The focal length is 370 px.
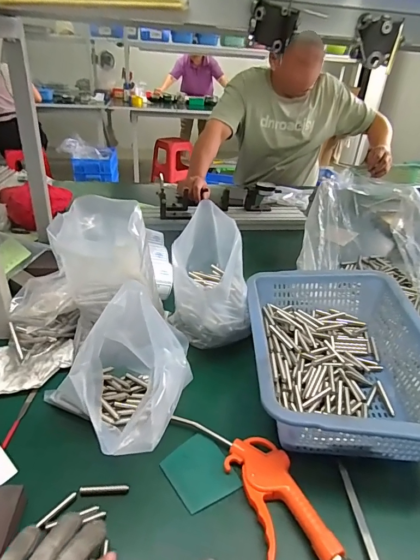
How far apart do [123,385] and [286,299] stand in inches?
11.85

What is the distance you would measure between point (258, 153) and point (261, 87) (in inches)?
9.54

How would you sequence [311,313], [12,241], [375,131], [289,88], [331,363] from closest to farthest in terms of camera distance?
[331,363]
[311,313]
[12,241]
[289,88]
[375,131]

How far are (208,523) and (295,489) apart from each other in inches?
3.64

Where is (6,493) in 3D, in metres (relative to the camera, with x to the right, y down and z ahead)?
(-0.196, 0.205, 0.360)

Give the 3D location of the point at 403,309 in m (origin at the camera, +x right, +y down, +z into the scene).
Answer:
(0.272, 0.042, 0.527)

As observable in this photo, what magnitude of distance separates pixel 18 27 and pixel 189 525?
0.82 meters

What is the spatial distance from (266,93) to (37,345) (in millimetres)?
1318

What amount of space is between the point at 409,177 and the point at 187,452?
57.30 inches

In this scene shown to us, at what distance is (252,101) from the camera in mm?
1463

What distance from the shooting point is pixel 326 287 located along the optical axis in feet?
2.05

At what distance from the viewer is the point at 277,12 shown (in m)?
0.42

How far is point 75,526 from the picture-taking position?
1.036ft

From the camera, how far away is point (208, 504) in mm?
380

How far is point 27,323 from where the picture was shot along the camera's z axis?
0.56 meters

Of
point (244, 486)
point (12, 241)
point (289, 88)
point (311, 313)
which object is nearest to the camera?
point (244, 486)

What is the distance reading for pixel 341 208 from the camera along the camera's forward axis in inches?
35.35

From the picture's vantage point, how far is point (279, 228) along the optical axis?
3.336 feet

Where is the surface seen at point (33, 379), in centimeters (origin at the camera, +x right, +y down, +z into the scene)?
(-23.2, 13.0, 49.3)

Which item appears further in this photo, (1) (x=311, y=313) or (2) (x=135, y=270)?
(1) (x=311, y=313)

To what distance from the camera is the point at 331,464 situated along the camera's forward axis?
1.378ft

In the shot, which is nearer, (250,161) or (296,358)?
(296,358)

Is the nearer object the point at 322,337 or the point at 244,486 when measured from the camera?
the point at 244,486
